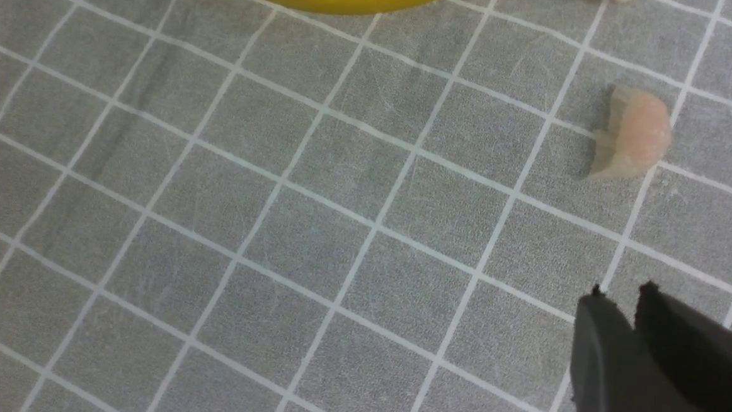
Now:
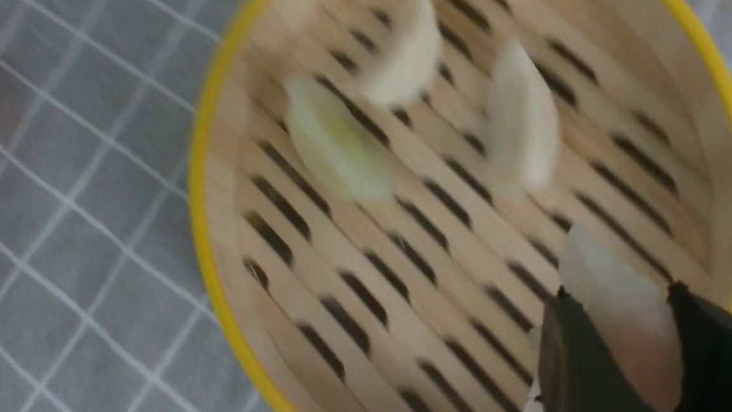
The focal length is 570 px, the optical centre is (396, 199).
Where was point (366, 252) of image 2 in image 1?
out of view
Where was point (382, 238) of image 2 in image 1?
out of view
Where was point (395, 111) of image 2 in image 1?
out of view
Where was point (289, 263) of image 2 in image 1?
out of view
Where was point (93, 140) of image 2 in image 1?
out of view
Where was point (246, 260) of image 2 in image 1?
out of view
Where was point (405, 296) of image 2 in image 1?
out of view
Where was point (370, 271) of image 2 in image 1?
out of view
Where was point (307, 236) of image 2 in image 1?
out of view
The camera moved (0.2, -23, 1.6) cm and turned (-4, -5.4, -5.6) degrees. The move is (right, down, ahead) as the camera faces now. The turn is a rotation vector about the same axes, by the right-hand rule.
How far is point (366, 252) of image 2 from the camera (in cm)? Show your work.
Match in image 1: out of view, so can't triangulate
Estimated depth ≈ 26.3 cm
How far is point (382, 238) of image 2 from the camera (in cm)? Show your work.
Match in image 1: out of view, so can't triangulate
Estimated depth ≈ 26.3 cm
